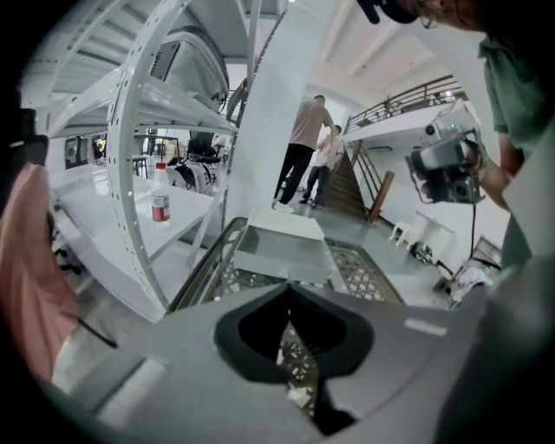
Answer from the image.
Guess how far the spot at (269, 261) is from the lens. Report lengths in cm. Depth: 28.3 cm.
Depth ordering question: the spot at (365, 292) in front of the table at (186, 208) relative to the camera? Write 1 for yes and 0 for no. 1
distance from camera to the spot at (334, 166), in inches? Around 85.0 in.
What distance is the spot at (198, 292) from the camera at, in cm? It's 21.1 cm away.
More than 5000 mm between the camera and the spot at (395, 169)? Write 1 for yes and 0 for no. 0
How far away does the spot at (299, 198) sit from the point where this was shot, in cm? Its depth is about 271.7 cm.
